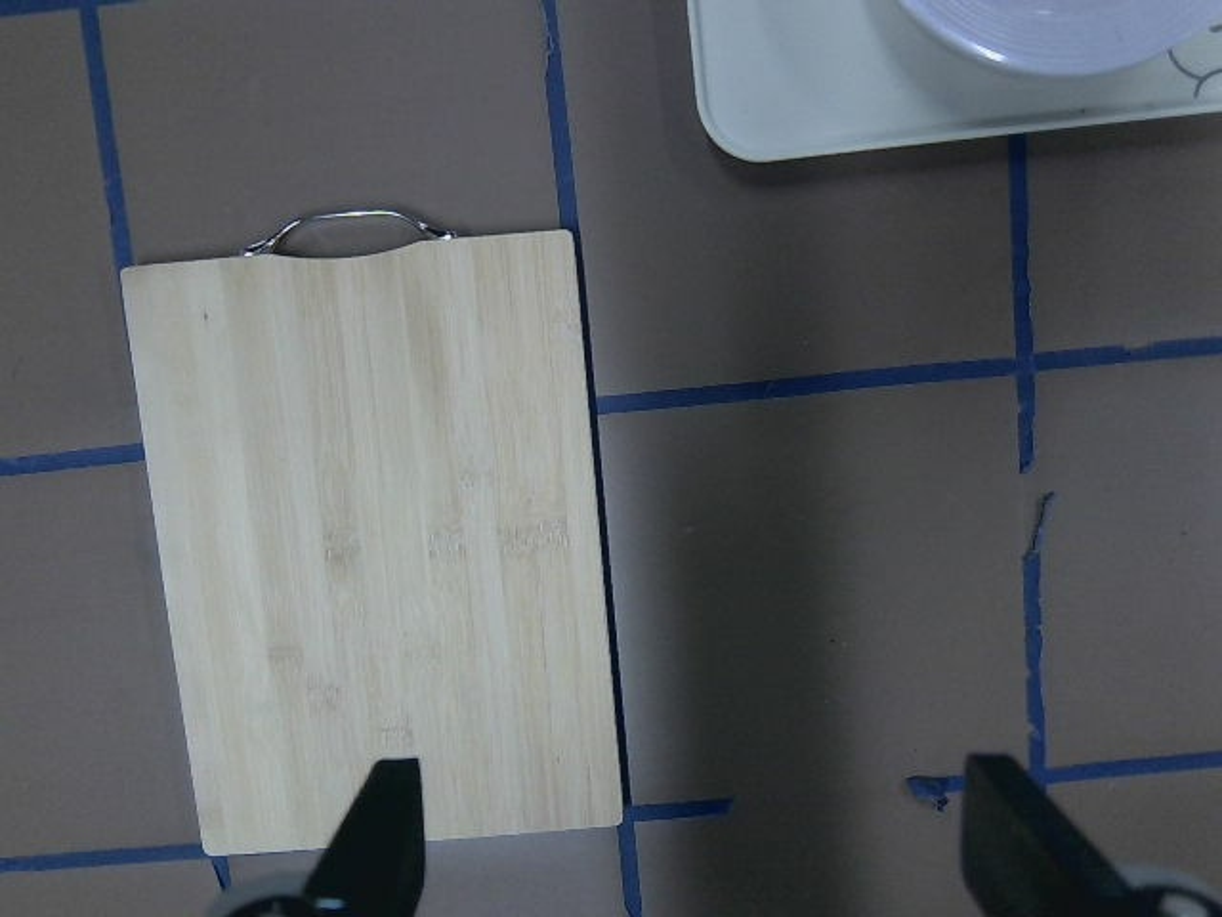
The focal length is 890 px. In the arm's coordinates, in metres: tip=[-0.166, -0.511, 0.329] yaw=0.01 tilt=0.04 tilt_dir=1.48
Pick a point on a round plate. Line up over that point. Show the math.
Round plate: pixel (1033, 37)
Spot straight below the gripper: (641, 519)
Gap right in the picture ≈ 0.201 m
Gap up in the picture ≈ 0.245 m
Picture right, in the arm's axes = (cos(yaw), sin(yaw)) = (cos(0.01), sin(0.01)) = (1.000, 0.010)
Picture up, in the arm's axes = (-sin(yaw), cos(yaw)) = (-0.010, 1.000)
Move = gap right × picture right + gap up × picture up = 0.201 × (1.000, 0.010) + 0.245 × (-0.010, 1.000) = (0.199, 0.247) m
Goal = tip + move = (-0.166, -0.511) + (0.199, 0.247) = (0.033, -0.264) m
Distance to move = √(0.199² + 0.247²) = 0.317 m
Lined up already (within 0.02 m)? 0.317 ≥ 0.02, so no
